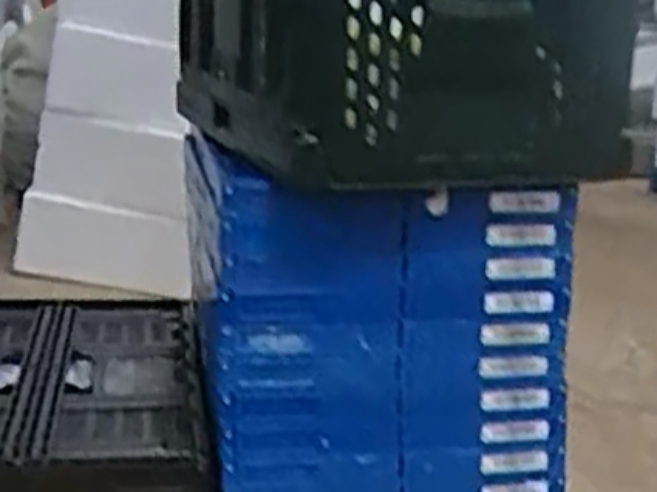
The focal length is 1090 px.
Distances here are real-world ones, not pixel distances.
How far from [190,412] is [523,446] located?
0.400 meters

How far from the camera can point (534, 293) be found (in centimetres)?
120.0

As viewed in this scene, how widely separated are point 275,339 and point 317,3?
0.353m

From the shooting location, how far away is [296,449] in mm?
1200

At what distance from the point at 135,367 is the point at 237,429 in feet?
1.116

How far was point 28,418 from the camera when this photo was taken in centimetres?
129.5

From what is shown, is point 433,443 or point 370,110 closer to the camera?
point 370,110

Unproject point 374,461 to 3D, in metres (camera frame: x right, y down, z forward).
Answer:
(0.052, 0.241, 1.227)

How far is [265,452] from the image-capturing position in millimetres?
1193

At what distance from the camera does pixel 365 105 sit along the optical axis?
3.605 feet

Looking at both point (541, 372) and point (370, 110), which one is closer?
point (370, 110)

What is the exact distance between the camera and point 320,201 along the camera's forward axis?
112.9 centimetres

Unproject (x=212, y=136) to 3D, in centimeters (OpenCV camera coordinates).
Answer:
(-14.5, -13.7, 137.9)

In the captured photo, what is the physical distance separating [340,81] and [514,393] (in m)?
0.407

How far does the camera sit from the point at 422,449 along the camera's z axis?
4.037 feet

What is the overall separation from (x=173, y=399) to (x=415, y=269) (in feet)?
1.265

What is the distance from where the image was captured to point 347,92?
109.5 cm

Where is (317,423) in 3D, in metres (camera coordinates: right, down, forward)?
(-0.012, 0.193, 1.203)

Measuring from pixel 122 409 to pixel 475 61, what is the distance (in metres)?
0.618

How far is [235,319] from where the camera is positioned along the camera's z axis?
3.807 feet
